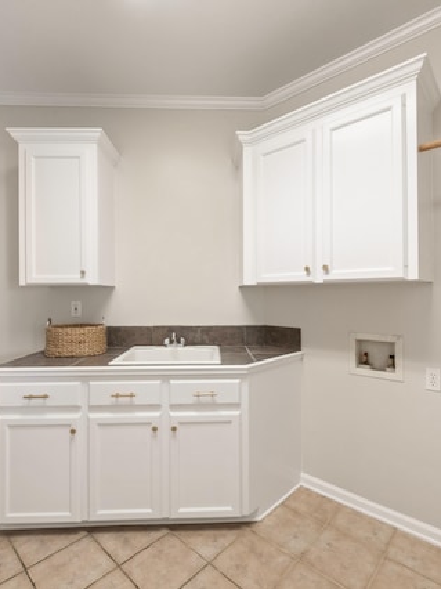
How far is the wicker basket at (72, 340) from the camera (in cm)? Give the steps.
Opposite edges: (44, 341), (107, 339)
Actual size ≈ 38.2 cm
Size in pixels = √((107 − 44)² + (341 − 339)²) = 63 px
Focal length ≈ 300 px
Distance from the camera = focal length × actual size / size in pixels = 300 × 38.2 / 63 = 181.9 cm
